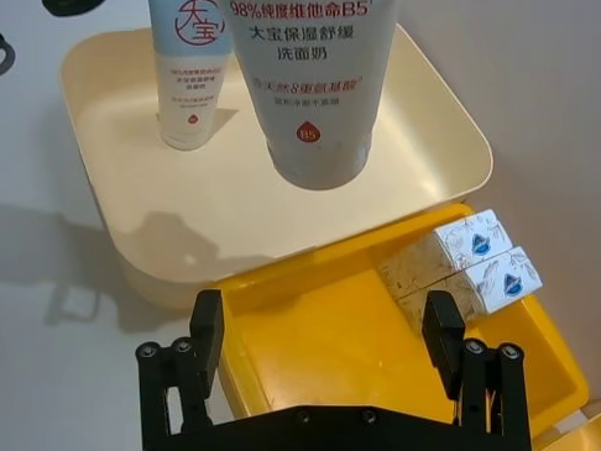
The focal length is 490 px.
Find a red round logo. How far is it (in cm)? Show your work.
Pixel: (198, 22)
Edges: (188, 2), (209, 44)
Size in the image = √((209 - 188)² + (44 - 2)²) = 47 px
Real size ≈ 3.4 cm
Depth = focal length · real size / size in the image = 490 · 3.4 / 47 = 35.4 cm
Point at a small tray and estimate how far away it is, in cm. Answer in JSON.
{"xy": [192, 220], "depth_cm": 43.2}
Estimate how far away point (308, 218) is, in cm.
46.1
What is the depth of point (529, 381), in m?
0.40
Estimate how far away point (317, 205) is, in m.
0.47
